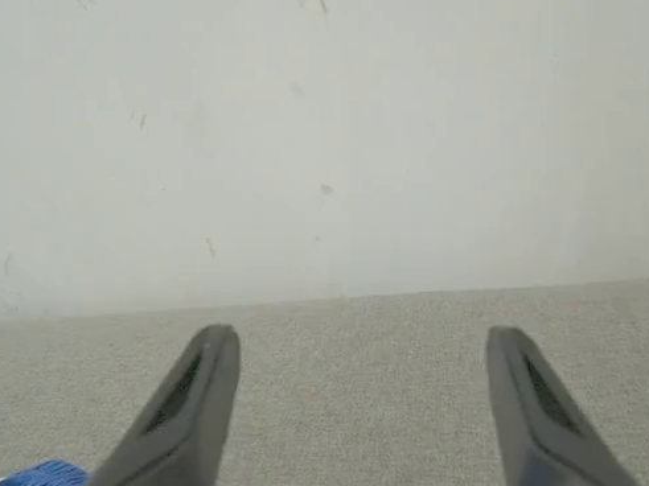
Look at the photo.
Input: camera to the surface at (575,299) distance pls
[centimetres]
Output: roughly 43.1cm
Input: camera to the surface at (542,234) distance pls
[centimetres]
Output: roughly 56.7cm
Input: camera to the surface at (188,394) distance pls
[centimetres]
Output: roughly 9.3cm
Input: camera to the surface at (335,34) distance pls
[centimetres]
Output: roughly 52.5cm
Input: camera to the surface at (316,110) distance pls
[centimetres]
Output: roughly 55.6cm
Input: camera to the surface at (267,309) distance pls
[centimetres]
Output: roughly 48.8cm
